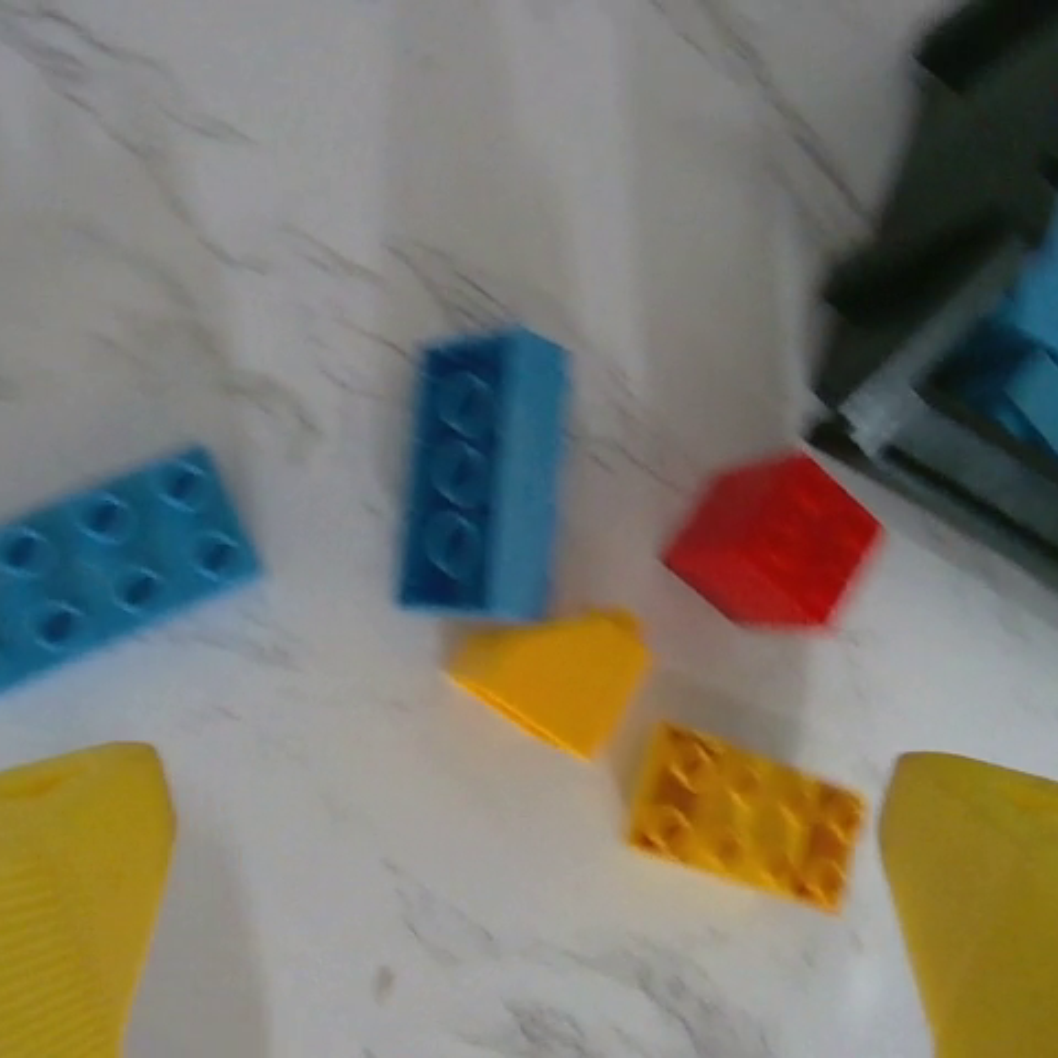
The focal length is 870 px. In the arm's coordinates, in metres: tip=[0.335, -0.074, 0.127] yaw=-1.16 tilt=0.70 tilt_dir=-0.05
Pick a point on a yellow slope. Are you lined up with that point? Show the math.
Yellow slope: at (549, 679)
Going straight down, the gripper lands at: (353, 692)
Offset right in the image ≈ 0.037 m
Offset up in the image ≈ 0.005 m
Image right, in the arm's axes = (cos(yaw), sin(yaw)) = (cos(-1.16), sin(-1.16)) = (0.399, -0.917)
Image up, in the arm's axes = (-sin(yaw), cos(yaw)) = (0.917, 0.399)
Move = offset right × image right + offset up × image up = 0.037 × (0.399, -0.917) + 0.005 × (0.917, 0.399) = (0.019, -0.032) m
New position = tip + move = (0.335, -0.074) + (0.019, -0.032) = (0.354, -0.106) m
Distance to move = √(0.019² + (-0.032)²) = 0.037 m
Lined up (within 0.02 m)? 0.037 ≥ 0.02, so no
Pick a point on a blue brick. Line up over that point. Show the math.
Blue brick: at (483, 470)
Going straight down, the gripper lands at: (353, 692)
Offset right in the image ≈ 0.022 m
Offset up in the image ≈ 0.050 m
Image right, in the arm's axes = (cos(yaw), sin(yaw)) = (cos(-1.16), sin(-1.16)) = (0.399, -0.917)
Image up, in the arm's axes = (-sin(yaw), cos(yaw)) = (0.917, 0.399)
Move = offset right × image right + offset up × image up = 0.022 × (0.399, -0.917) + 0.050 × (0.917, 0.399) = (0.055, 0.000) m
New position = tip + move = (0.335, -0.074) + (0.055, 0.000) = (0.390, -0.074) m
Distance to move = √(0.055² + 0.000²) = 0.055 m
Lined up before the move (within 0.02 m)? 0.055 ≥ 0.02, so no
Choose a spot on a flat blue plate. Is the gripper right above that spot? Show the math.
Flat blue plate: at (69, 574)
Going straight down, the gripper lands at: (353, 692)
Offset right in the image ≈ -0.060 m
Offset up in the image ≈ 0.026 m
Image right, in the arm's axes = (cos(yaw), sin(yaw)) = (cos(-1.16), sin(-1.16)) = (0.399, -0.917)
Image up, in the arm's axes = (-sin(yaw), cos(yaw)) = (0.917, 0.399)
Move = offset right × image right + offset up × image up = -0.060 × (0.399, -0.917) + 0.026 × (0.917, 0.399) = (0.000, 0.065) m
New position = tip + move = (0.335, -0.074) + (0.000, 0.065) = (0.335, -0.009) m
Distance to move = √(0.000² + 0.065²) = 0.065 m
Lined up (within 0.02 m)? 0.065 ≥ 0.02, so no
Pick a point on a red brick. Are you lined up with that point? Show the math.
Red brick: at (774, 536)
Going straight down, the gripper lands at: (353, 692)
Offset right in the image ≈ 0.087 m
Offset up in the image ≈ 0.037 m
Image right, in the arm's axes = (cos(yaw), sin(yaw)) = (cos(-1.16), sin(-1.16)) = (0.399, -0.917)
Image up, in the arm's axes = (-sin(yaw), cos(yaw)) = (0.917, 0.399)
Move = offset right × image right + offset up × image up = 0.087 × (0.399, -0.917) + 0.037 × (0.917, 0.399) = (0.069, -0.065) m
New position = tip + move = (0.335, -0.074) + (0.069, -0.065) = (0.404, -0.139) m
Distance to move = √(0.069² + (-0.065)²) = 0.095 m
Lined up (within 0.02 m)? 0.095 ≥ 0.02, so no
